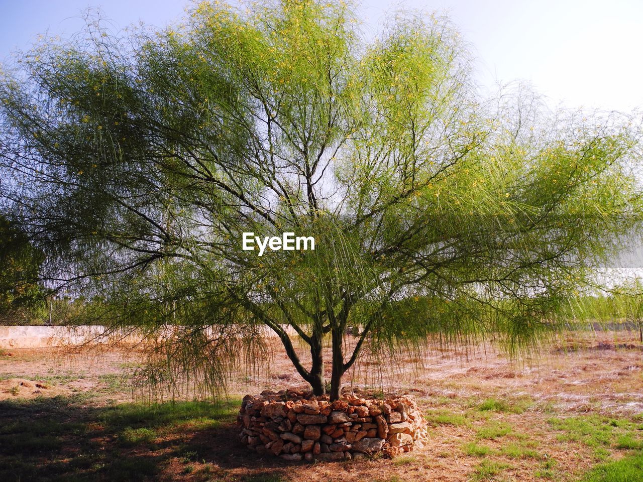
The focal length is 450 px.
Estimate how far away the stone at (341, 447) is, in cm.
476.2
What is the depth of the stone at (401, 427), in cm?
493.4
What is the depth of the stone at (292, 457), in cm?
478.1
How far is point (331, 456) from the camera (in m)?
4.73
